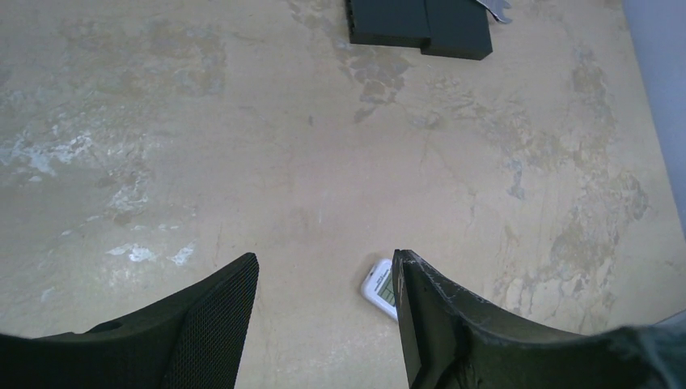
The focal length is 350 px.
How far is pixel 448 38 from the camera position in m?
0.45

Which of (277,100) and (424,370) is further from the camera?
(277,100)

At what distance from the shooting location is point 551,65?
543mm

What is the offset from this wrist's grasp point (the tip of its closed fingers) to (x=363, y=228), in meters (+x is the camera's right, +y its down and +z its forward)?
(0.025, 0.010, 0.247)

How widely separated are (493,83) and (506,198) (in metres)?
0.17

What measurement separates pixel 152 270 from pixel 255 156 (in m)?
0.14

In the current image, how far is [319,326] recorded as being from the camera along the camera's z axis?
36.4cm

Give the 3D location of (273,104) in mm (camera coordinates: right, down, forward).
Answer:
(-82, -102, 380)

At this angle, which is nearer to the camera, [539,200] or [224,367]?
[224,367]

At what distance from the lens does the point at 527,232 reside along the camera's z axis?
0.48 m

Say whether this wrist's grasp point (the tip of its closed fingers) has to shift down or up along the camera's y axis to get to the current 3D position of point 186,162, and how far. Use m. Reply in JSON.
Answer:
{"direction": "up", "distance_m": 0.059}

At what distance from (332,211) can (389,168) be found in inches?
3.53

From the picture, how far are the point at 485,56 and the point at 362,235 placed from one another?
12.71 inches

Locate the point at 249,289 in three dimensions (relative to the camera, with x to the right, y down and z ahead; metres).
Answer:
(-0.039, 0.036, 0.135)

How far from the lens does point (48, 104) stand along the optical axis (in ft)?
1.01

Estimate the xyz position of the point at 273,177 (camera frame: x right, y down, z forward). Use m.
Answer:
(-0.080, -0.021, 0.369)

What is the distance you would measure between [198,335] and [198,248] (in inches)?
10.71

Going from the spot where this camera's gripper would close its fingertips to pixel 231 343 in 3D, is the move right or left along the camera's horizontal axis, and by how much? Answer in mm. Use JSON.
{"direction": "left", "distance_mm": 30}

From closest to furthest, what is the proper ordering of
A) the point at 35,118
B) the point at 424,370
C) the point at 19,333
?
1. the point at 424,370
2. the point at 19,333
3. the point at 35,118

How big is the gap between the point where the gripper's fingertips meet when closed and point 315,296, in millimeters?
235

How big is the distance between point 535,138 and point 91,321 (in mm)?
575

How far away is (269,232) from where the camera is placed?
36.0cm

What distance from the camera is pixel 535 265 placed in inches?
18.74

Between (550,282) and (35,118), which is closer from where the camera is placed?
(35,118)

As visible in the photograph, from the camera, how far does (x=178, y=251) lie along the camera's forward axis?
0.33 meters

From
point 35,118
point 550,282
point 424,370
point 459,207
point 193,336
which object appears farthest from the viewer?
point 550,282

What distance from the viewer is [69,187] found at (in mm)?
306
